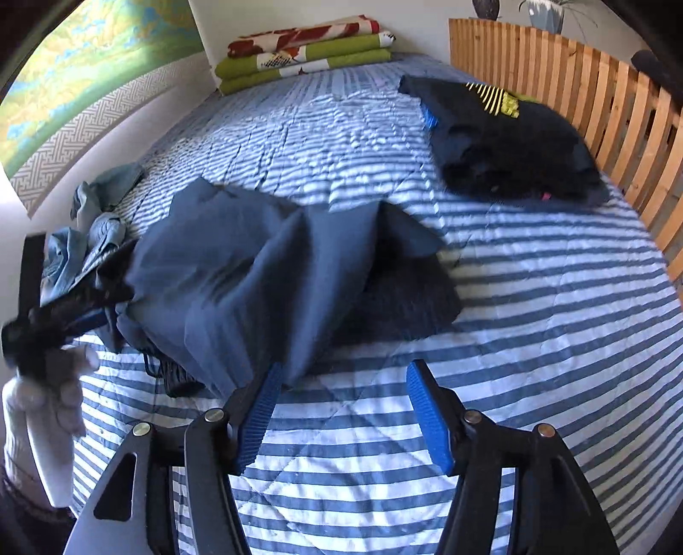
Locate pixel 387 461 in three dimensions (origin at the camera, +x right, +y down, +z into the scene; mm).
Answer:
(32, 115, 154)

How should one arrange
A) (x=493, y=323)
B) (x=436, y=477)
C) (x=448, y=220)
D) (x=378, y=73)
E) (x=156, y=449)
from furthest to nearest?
(x=378, y=73) > (x=448, y=220) > (x=493, y=323) > (x=436, y=477) > (x=156, y=449)

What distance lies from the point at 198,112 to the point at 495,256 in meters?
1.443

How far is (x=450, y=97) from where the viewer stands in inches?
8.42

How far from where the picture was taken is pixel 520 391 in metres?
0.158

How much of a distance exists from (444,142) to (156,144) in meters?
1.190

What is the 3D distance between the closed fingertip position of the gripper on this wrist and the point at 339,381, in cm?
7.0

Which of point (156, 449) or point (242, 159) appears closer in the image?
point (156, 449)

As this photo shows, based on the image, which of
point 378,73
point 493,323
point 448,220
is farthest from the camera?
point 378,73

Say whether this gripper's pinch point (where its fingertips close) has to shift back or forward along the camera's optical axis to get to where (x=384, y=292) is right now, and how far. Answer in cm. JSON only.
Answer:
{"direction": "forward", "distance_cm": 6.1}

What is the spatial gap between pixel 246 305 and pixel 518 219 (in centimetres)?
28.9

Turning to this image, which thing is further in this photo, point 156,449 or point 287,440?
point 287,440

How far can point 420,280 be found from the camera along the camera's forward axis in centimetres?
19.0

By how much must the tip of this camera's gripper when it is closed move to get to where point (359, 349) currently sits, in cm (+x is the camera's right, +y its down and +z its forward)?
(1.3, 0.6, 7.4)

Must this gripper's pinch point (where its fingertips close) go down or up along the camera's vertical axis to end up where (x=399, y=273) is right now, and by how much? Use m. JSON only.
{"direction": "up", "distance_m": 0.052}

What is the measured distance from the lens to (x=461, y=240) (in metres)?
0.238

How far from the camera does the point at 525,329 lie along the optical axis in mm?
182

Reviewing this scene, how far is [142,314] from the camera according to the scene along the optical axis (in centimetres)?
17.6

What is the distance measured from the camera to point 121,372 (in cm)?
22.5

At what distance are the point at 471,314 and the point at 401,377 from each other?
79 millimetres

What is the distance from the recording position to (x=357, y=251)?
6.10 inches

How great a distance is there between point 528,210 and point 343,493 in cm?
34.3

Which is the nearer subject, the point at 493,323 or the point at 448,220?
the point at 493,323

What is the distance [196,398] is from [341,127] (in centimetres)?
47.2

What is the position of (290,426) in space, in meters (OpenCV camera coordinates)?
(-0.039, 0.099, 0.179)

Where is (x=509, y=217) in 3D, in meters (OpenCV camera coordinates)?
(0.191, -0.088, 0.245)

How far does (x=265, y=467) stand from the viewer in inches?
6.45
